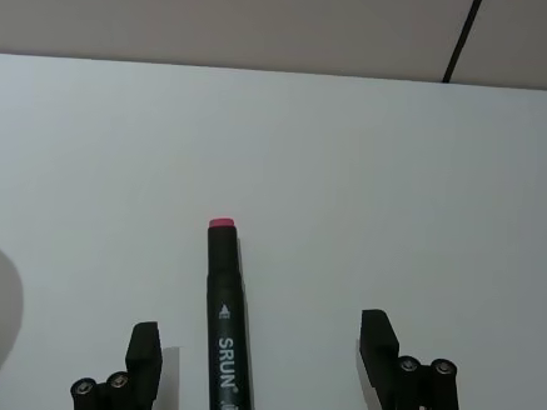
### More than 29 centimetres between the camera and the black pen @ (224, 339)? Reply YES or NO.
NO.

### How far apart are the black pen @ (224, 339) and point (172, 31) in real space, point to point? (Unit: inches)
Straight line: 7.7 inches.

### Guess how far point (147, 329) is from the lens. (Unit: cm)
Approximately 16.5 centimetres.

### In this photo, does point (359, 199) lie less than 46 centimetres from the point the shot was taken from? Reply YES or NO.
YES.

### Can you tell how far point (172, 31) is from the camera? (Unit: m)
It's about 0.299 metres away.

